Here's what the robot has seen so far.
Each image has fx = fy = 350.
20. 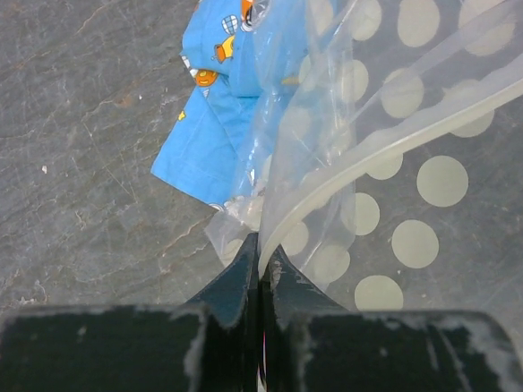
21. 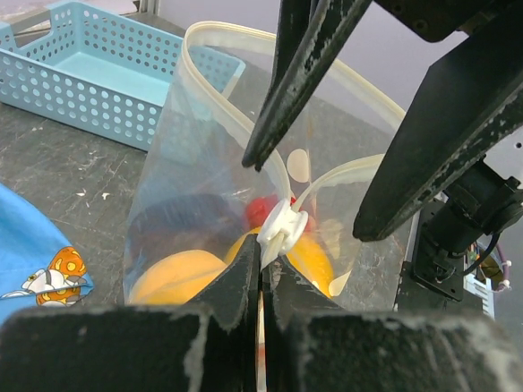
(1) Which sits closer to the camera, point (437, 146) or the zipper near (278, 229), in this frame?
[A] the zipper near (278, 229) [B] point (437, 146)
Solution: [B]
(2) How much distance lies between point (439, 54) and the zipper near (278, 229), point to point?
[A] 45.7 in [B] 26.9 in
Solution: [B]
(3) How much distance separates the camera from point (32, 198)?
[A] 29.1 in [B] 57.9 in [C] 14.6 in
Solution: [C]
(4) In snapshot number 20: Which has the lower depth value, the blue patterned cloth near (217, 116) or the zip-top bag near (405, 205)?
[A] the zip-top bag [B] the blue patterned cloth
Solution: [A]
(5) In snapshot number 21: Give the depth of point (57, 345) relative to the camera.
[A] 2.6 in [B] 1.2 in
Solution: [B]
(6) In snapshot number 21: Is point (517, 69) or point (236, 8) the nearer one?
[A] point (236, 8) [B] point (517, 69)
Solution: [B]
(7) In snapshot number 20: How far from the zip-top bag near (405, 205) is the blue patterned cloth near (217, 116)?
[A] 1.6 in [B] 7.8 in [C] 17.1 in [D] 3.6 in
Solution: [B]
